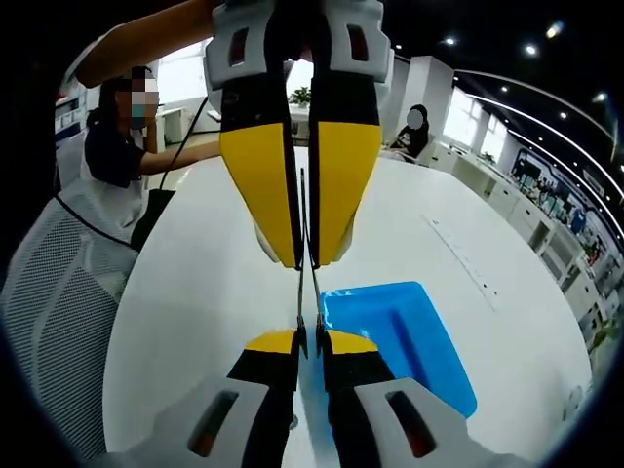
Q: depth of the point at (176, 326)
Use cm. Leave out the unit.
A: 17.5
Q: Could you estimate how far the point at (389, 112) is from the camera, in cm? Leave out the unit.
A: 355.7
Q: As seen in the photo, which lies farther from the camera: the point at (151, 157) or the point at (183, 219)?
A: point at (151, 157)
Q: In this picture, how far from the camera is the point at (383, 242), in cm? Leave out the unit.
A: 34.6
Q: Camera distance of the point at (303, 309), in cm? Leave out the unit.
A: 22.5
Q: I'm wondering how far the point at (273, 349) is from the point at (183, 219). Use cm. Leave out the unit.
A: 32.7
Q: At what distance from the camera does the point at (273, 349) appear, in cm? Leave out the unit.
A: 7.9
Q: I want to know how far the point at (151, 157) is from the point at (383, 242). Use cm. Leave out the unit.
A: 65.5
